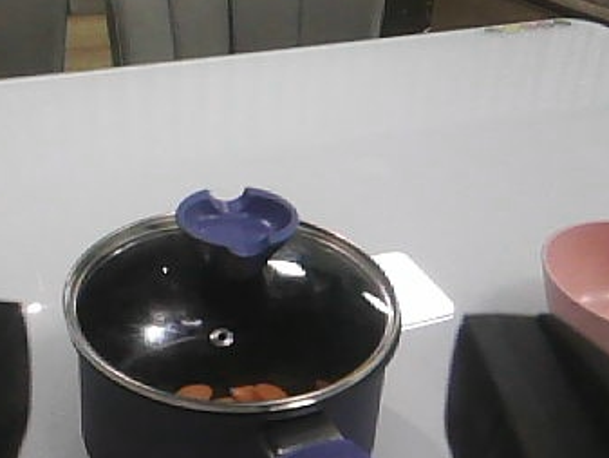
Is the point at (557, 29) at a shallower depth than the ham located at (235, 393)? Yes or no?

no

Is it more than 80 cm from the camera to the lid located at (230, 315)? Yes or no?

no

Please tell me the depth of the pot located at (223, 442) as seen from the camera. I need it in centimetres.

40.0 cm

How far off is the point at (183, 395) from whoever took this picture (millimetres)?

398 mm

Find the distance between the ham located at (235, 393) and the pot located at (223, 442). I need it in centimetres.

2.2 cm

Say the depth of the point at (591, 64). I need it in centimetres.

107.6 cm

